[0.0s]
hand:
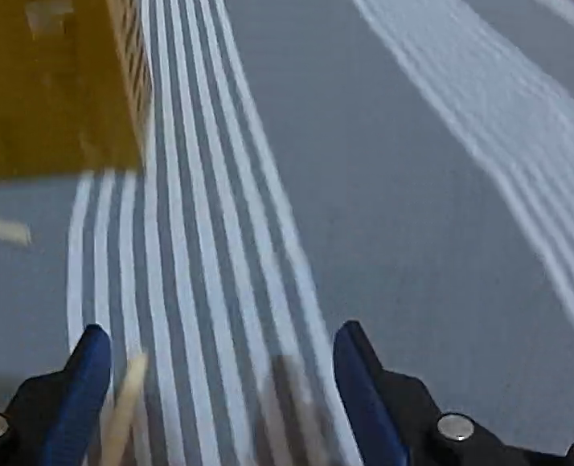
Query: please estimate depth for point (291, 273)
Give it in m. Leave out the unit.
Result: 0.178
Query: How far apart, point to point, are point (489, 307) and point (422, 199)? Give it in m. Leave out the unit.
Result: 0.055
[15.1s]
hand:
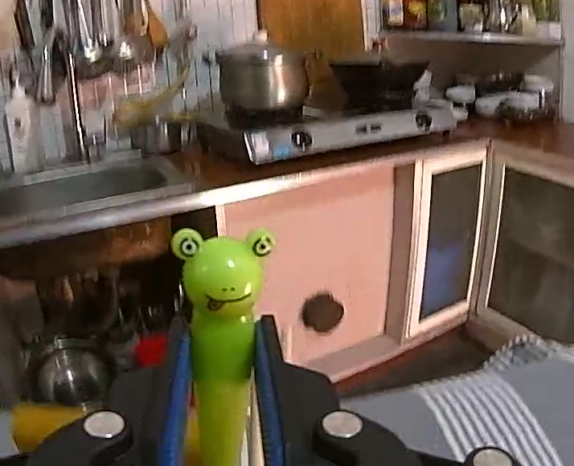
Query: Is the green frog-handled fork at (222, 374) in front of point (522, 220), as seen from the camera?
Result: Yep
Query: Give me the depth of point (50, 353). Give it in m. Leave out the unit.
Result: 1.157
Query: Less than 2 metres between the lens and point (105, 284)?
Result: Yep
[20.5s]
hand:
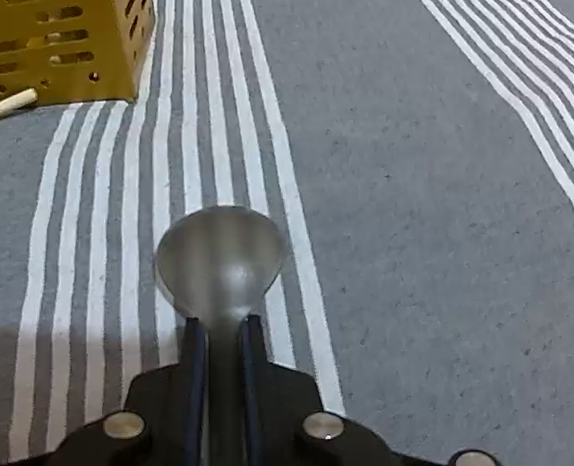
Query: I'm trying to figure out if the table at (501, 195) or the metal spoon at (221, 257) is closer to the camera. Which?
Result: metal spoon
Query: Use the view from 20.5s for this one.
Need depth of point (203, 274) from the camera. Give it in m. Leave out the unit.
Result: 0.129
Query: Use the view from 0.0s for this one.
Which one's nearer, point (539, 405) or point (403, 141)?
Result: point (539, 405)
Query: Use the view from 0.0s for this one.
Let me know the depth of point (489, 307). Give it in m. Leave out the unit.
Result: 0.168
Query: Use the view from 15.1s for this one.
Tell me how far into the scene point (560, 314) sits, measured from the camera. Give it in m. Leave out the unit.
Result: 1.379
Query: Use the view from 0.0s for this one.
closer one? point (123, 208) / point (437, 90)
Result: point (123, 208)
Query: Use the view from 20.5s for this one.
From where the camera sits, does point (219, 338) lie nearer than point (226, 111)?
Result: Yep
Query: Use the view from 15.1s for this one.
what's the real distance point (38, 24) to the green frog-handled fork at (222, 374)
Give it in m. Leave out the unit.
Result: 1.409
